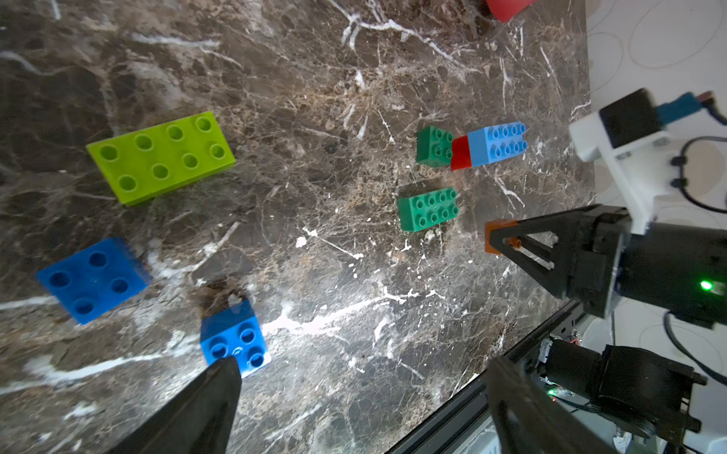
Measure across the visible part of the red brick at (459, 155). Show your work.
Real size ≈ 3.1 cm
Edges: (457, 138), (461, 168)
Size in pixels = √((461 - 457)² + (168 - 138)²) = 30 px
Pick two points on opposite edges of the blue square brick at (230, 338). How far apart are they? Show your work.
Real size ≈ 4.4 cm
Edges: (220, 312), (246, 375)
Size in pixels = √((246 - 220)² + (375 - 312)²) = 68 px
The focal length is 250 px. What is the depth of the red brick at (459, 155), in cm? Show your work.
Depth = focal length · real size / size in pixels = 250 · 3.1 / 30 = 25.8 cm
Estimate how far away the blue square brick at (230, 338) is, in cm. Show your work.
Depth = focal length · real size / size in pixels = 250 · 4.4 / 68 = 16.2 cm
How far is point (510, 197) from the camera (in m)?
0.362
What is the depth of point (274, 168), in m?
0.198
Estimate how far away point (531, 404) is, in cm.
7.1
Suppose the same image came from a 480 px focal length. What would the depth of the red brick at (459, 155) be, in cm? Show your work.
Depth = focal length · real size / size in pixels = 480 · 3.1 / 30 = 49.6 cm
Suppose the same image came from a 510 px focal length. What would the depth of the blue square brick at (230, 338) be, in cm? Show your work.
Depth = focal length · real size / size in pixels = 510 · 4.4 / 68 = 33.0 cm
